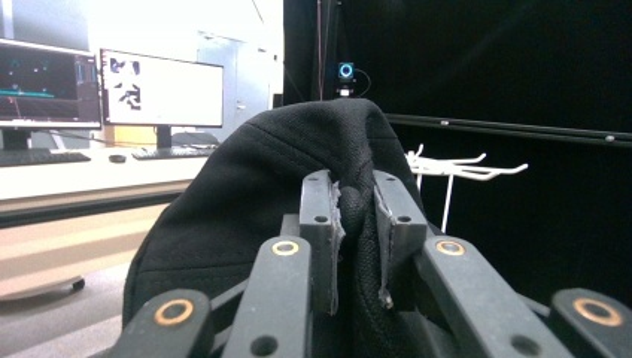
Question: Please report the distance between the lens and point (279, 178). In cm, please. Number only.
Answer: 14

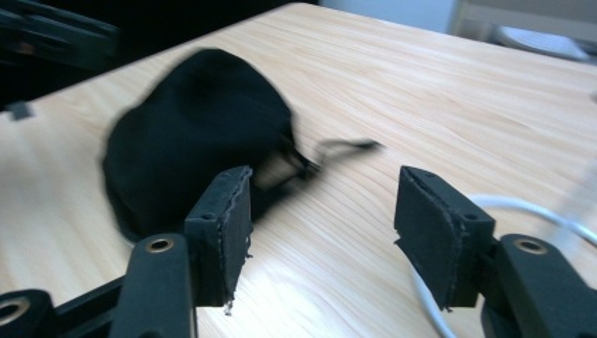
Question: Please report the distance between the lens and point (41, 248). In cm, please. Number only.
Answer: 23

